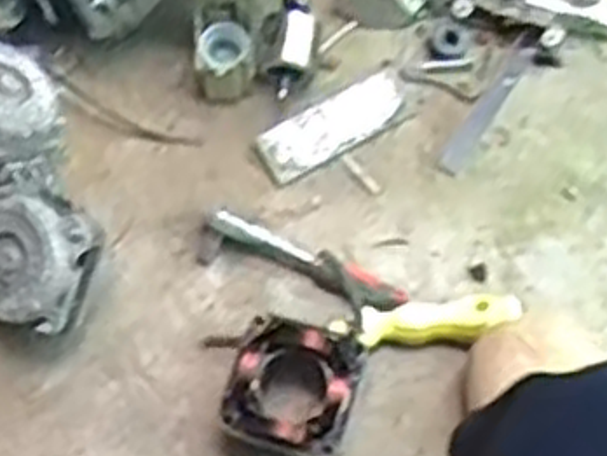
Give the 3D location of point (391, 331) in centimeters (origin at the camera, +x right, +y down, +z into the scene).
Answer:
(5.8, 6.8, 75.9)

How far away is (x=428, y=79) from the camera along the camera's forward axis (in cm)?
83.2

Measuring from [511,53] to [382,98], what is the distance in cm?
10.2

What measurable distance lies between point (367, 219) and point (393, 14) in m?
0.152

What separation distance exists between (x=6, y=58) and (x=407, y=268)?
0.301 meters

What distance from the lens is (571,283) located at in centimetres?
78.1

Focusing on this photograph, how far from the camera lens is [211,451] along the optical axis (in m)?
0.762

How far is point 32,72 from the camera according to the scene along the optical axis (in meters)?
0.778

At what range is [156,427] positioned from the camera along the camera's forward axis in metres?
0.767

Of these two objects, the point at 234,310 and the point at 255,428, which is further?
the point at 234,310

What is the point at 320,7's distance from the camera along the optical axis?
0.831 metres

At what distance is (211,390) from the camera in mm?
775

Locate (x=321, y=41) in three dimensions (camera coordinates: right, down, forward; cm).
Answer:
(1.3, -13.4, 83.4)

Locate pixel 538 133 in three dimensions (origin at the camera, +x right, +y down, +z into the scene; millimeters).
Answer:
(165, -66, 815)

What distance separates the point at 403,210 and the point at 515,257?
0.273ft

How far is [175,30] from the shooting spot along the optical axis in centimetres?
85.0

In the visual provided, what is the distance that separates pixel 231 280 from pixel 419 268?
0.424ft

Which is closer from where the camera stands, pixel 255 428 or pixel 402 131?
pixel 255 428

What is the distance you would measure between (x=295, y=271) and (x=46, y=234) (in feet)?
0.559

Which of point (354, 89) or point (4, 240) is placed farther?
point (354, 89)

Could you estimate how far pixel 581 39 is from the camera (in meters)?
0.827
